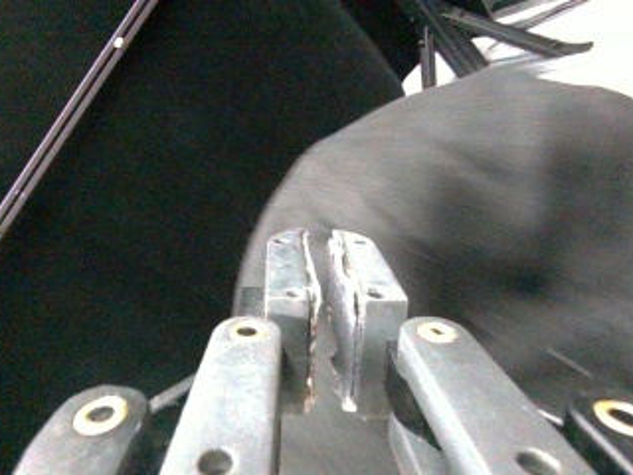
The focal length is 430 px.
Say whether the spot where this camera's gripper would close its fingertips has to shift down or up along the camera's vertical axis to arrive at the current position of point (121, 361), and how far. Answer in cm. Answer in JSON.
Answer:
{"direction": "down", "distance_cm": 34.1}

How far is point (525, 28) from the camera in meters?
1.53

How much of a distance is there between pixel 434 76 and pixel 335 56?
0.42 m

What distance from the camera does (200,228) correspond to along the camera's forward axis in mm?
1198

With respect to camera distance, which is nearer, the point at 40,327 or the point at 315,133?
the point at 40,327

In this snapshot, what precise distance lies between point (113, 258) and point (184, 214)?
0.722 ft

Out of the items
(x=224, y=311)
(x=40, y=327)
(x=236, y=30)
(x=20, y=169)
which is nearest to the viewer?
(x=20, y=169)

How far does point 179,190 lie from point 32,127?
1.222 feet

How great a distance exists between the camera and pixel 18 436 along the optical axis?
1.08 meters

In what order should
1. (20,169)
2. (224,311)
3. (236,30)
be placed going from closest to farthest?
(20,169)
(236,30)
(224,311)

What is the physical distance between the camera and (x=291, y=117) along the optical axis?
1.29 meters

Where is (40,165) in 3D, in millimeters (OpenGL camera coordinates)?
(-634, 166, -931)

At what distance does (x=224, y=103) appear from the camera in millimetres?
1164

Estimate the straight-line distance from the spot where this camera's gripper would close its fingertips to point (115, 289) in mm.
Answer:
1139

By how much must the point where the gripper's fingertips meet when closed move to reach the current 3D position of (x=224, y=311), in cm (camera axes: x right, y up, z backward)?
(-28.1, -22.0, -118.1)

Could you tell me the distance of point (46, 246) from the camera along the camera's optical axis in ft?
3.27

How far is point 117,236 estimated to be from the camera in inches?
42.58

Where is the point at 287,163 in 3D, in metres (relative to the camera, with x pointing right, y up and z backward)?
(-0.090, 0.226, -1.309)

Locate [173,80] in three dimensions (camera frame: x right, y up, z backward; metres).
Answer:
(-0.370, 0.406, -1.077)

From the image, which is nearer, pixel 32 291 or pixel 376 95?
pixel 32 291

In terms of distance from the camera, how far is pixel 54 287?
1.03 metres

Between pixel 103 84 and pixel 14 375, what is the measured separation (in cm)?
76.9

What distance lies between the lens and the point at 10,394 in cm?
104.0

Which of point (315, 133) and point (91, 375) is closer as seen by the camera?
point (91, 375)

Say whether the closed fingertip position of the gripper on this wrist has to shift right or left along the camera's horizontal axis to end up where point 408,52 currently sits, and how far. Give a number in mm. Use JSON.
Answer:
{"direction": "right", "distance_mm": 333}

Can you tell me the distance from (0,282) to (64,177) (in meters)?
0.29

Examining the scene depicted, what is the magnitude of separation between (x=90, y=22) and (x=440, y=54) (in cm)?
114.4
